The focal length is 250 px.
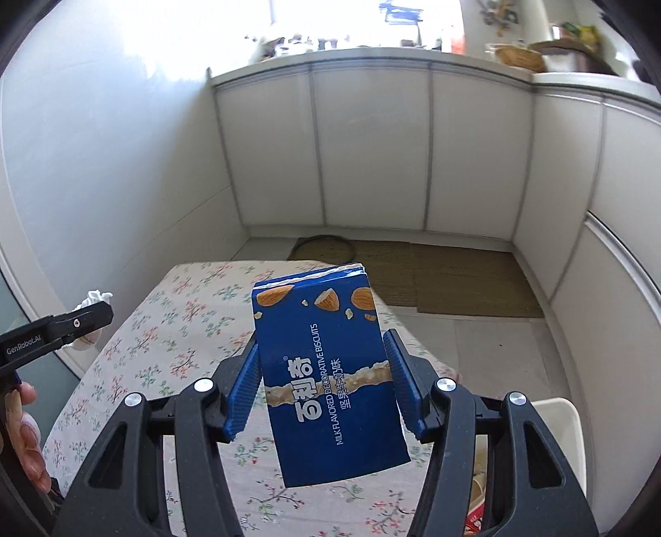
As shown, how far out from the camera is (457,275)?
837 millimetres

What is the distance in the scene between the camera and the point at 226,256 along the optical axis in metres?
1.03

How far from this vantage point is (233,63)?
79.0 centimetres

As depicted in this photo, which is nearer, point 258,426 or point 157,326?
point 258,426

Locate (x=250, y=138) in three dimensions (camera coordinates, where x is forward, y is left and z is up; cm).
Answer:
(85.4, 29.0, 51.9)

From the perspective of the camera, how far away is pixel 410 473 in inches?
7.84

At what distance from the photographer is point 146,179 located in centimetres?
57.2

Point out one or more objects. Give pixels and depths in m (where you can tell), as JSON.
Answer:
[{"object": "wrapper", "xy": [95, 298]}, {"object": "brown mat", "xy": [434, 277], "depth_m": 0.846}, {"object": "blue biscuit box", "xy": [326, 372], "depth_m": 0.094}, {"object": "white bin", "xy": [566, 434]}]

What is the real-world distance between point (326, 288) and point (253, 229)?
44.11 inches

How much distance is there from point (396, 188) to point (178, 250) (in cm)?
79.0

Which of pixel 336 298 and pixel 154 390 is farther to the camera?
pixel 154 390

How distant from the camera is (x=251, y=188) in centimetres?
99.4

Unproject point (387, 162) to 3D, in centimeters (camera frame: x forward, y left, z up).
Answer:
(81.0, -21.5, 38.4)

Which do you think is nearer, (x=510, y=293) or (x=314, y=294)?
(x=314, y=294)

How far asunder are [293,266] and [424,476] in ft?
1.39

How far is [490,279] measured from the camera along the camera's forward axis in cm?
80.0

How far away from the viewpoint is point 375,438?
0.275ft

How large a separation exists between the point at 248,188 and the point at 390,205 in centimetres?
58.0
